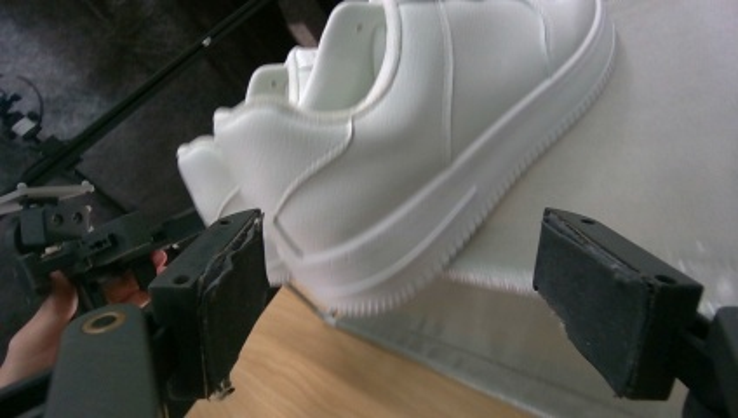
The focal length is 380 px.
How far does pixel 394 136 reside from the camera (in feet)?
0.530

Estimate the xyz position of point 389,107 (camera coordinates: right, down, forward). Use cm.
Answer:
(0.9, -4.3, 16.0)

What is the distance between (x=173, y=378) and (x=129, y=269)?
278mm

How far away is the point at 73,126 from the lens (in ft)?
3.387

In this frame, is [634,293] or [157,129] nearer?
[634,293]

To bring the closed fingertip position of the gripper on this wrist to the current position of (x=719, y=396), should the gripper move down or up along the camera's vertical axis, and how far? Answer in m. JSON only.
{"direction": "down", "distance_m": 0.022}

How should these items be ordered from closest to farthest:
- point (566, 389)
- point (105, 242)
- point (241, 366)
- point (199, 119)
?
1. point (105, 242)
2. point (566, 389)
3. point (241, 366)
4. point (199, 119)

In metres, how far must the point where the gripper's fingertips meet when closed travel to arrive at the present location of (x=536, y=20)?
0.158

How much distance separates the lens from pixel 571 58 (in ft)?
0.673

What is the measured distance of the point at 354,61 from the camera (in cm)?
20.9

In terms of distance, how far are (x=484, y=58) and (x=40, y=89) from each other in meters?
1.248

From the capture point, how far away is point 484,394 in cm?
32.4

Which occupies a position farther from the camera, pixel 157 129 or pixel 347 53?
pixel 157 129

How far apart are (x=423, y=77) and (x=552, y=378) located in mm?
267

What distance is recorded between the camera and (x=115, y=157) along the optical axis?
3.620 feet

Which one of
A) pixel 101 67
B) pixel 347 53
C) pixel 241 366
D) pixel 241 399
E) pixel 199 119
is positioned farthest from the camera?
pixel 199 119

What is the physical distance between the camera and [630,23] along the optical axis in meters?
0.245

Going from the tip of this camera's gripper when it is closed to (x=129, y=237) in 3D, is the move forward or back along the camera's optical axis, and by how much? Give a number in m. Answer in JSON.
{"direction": "forward", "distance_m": 0.132}

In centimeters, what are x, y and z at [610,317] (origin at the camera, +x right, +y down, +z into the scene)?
(4.6, 2.1, 7.2)

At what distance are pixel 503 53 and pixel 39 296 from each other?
31.9 centimetres

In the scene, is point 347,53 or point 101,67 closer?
point 347,53

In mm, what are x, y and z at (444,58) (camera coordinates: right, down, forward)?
(33, -65, 164)

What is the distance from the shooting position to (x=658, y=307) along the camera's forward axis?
0.207 feet

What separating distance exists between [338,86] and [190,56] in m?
1.184

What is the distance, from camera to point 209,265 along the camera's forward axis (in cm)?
7.1

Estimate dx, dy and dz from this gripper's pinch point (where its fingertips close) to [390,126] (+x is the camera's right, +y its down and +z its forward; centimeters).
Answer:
(0.1, -4.1, 4.8)

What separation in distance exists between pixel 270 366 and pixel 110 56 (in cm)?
105.3
